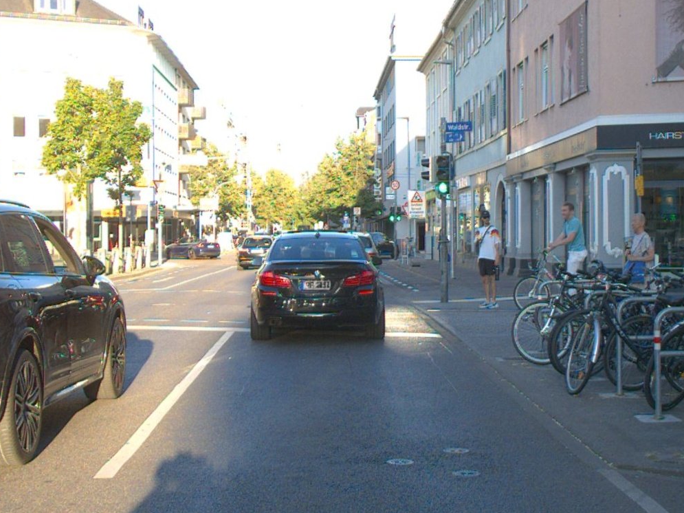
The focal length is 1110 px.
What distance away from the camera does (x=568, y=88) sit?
96.0 ft

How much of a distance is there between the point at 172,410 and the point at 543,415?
3129mm

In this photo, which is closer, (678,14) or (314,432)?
(314,432)

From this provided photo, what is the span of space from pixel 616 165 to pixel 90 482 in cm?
2098

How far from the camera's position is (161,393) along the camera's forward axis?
10554mm

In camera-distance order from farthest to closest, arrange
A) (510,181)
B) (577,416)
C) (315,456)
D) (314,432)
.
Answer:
(510,181), (577,416), (314,432), (315,456)

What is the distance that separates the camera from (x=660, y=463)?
7.21 metres

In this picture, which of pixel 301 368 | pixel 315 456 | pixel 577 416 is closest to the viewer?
pixel 315 456

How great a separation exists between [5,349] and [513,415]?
14.2 ft

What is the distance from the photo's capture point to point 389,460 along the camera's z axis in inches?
295

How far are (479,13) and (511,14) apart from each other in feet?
24.5

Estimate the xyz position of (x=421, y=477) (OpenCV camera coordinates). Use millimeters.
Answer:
(492, 1300, 6890)

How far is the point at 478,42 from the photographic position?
46073mm

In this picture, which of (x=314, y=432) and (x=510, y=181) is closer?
(x=314, y=432)

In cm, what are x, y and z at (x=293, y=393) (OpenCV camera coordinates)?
(-45, 123, 1055)

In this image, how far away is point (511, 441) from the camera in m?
8.10

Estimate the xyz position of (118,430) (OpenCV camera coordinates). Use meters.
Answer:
(-1.72, 1.27, 8.62)

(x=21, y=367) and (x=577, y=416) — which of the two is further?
(x=577, y=416)

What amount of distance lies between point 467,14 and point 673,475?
143 feet

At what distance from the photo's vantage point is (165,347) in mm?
14696

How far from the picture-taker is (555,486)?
6741 millimetres

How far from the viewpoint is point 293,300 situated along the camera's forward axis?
14.6 metres

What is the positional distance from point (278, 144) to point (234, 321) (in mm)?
45274
